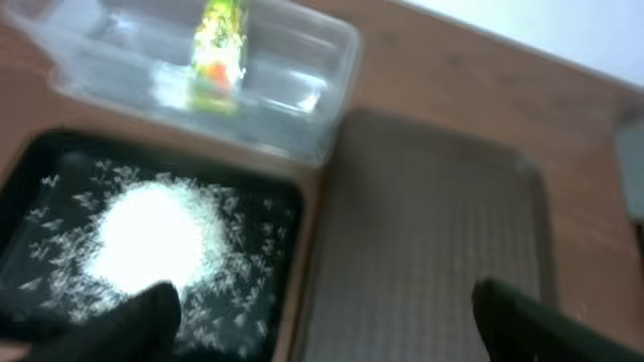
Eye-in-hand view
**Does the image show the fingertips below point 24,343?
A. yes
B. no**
B

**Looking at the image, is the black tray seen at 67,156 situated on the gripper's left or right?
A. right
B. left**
B

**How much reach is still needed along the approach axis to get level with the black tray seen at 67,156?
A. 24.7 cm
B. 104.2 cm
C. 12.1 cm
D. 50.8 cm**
A

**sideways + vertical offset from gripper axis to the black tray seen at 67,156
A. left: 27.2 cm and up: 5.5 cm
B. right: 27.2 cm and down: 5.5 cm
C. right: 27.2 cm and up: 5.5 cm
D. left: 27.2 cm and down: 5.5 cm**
D

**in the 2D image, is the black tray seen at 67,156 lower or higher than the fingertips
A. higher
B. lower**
A

